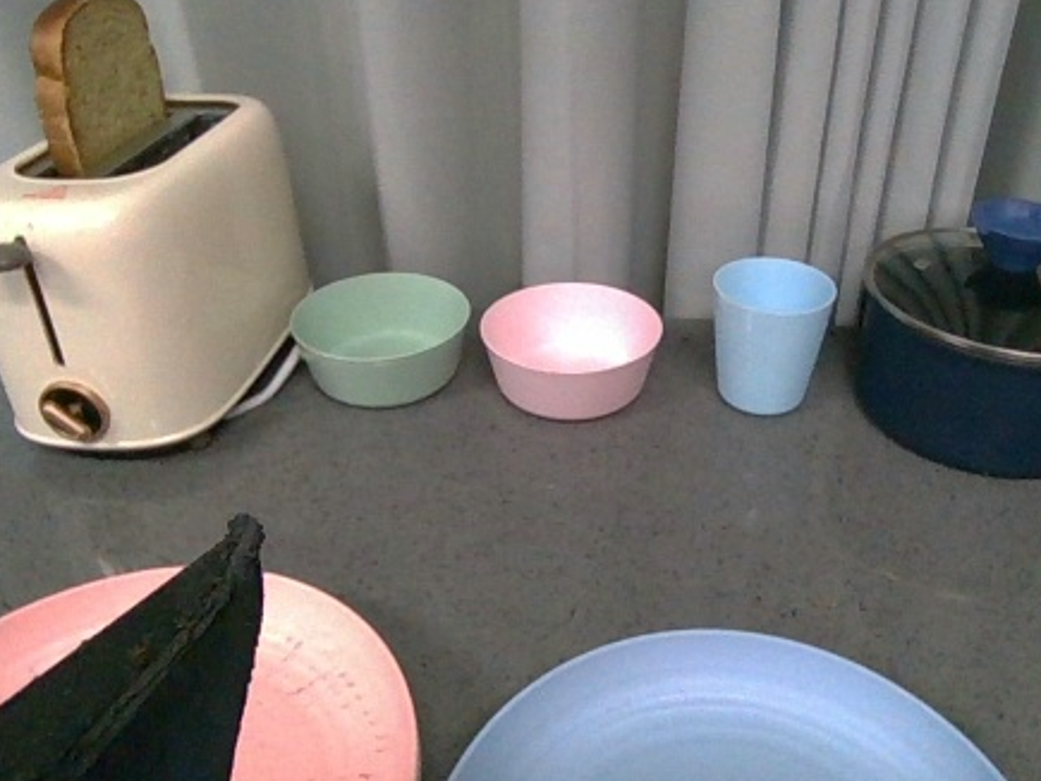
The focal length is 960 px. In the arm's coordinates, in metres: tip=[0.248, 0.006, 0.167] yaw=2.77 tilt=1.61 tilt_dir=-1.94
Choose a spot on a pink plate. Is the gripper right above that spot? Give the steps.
Pink plate: at (319, 724)
Going straight down, the gripper lands: below the picture
Offset right in the picture ≈ -0.121 m
Offset up in the picture ≈ 0.201 m
Picture right, in the arm's axes = (cos(yaw), sin(yaw)) = (cos(2.77), sin(2.77)) = (-0.932, 0.363)
Picture up, in the arm's axes = (-sin(yaw), cos(yaw)) = (-0.363, -0.932)
Move = offset right × picture right + offset up × picture up = -0.121 × (-0.932, 0.363) + 0.201 × (-0.363, -0.932) = (0.040, -0.231) m
Target = tip + move = (0.248, 0.006) + (0.040, -0.231) = (0.288, -0.225) m
Length of the move = √(0.040² + (-0.231)²) = 0.234 m
Lined up (within 0.02 m)? 0.234 ≥ 0.02, so no
